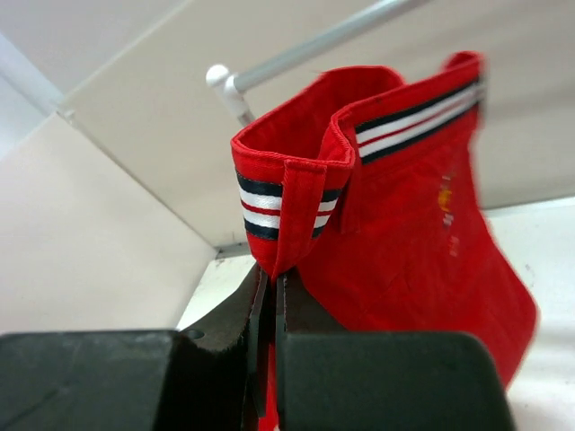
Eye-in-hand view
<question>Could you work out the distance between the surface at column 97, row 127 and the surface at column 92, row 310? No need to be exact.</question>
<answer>about 44 centimetres</answer>
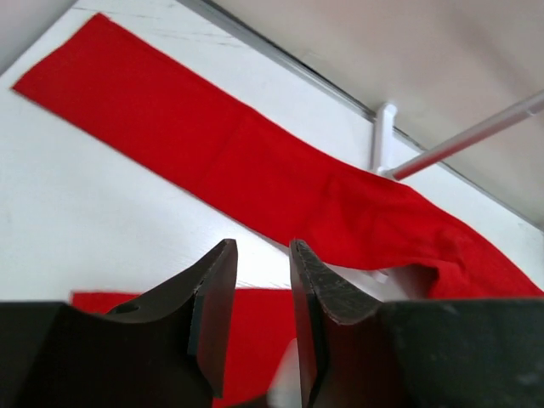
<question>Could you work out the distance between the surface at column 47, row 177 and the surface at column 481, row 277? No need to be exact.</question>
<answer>about 72 centimetres</answer>
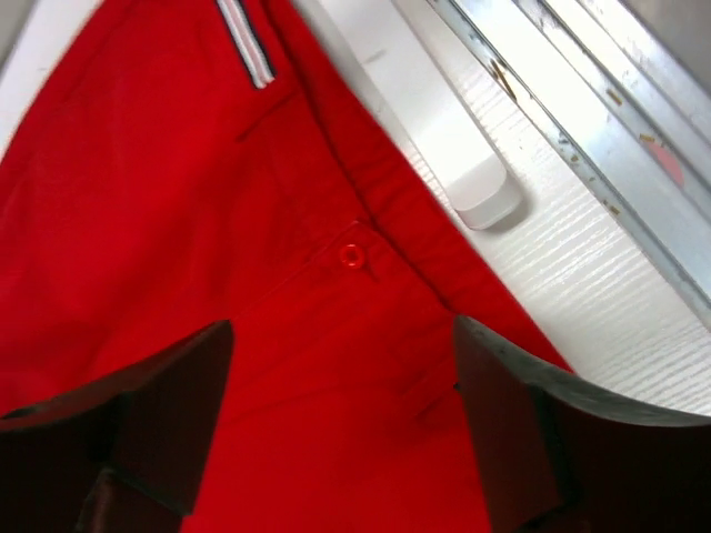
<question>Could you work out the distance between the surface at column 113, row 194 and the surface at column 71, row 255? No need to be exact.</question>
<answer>about 7 centimetres</answer>
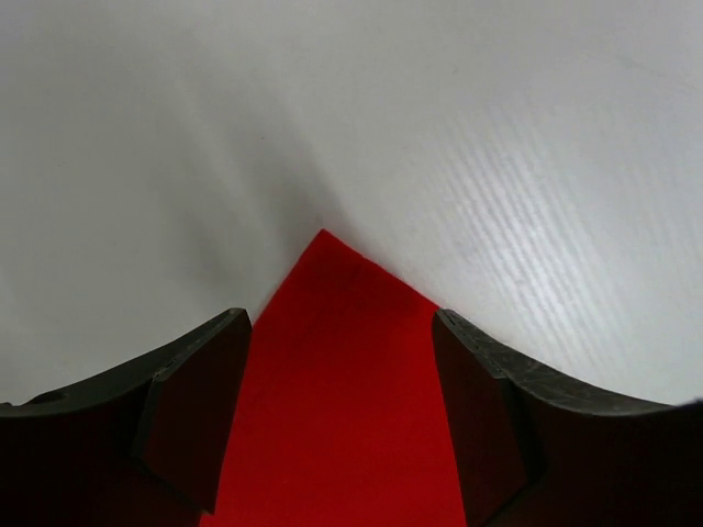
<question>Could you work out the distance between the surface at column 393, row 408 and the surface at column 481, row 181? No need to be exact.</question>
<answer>about 10 centimetres</answer>
